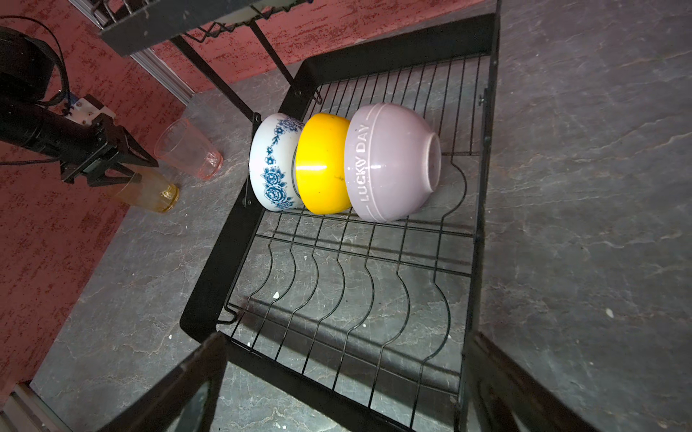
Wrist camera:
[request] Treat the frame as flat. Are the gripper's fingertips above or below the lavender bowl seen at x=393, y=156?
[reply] below
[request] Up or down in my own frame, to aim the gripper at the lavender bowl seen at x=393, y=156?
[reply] up
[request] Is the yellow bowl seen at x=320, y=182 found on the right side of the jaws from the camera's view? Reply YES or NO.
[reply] NO
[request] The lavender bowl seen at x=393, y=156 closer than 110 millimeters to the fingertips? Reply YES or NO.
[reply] NO
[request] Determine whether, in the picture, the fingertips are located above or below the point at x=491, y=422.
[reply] above
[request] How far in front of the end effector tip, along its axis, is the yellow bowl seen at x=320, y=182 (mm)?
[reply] 169
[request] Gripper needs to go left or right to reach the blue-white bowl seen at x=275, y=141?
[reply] left
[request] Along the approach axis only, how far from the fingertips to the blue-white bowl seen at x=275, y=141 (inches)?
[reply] 8.2
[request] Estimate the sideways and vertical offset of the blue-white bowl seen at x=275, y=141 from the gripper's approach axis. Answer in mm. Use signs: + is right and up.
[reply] (-70, 30)
